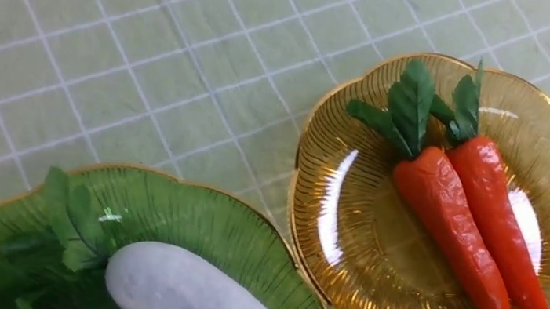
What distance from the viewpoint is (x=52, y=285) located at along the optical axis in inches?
16.61

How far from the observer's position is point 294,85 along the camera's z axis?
542mm

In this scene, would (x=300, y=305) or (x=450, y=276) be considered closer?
(x=300, y=305)

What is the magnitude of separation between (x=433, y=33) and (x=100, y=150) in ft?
0.950

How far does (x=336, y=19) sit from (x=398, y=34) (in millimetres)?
54

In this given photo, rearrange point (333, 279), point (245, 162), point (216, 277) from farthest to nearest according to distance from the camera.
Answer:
1. point (245, 162)
2. point (333, 279)
3. point (216, 277)

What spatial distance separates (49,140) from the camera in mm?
480

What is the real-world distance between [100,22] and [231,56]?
9.9cm

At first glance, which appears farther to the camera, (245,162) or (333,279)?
(245,162)

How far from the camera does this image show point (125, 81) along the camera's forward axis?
0.511 meters

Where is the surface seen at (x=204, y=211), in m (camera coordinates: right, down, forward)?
(-0.045, 0.037, 0.453)

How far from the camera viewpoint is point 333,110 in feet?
1.654

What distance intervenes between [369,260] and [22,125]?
0.255 meters

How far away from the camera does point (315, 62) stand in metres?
0.555

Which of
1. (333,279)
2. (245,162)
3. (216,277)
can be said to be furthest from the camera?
(245,162)

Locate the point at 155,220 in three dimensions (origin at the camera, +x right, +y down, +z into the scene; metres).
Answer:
(-0.076, 0.042, 0.450)

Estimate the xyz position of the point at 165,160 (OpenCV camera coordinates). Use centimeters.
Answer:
(-7.6, 0.4, 49.4)

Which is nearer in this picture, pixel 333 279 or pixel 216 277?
pixel 216 277

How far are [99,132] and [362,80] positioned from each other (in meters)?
0.192

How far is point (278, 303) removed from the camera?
0.450m

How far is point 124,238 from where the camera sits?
44.5cm

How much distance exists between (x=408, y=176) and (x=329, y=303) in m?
0.115

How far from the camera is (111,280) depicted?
0.413 m
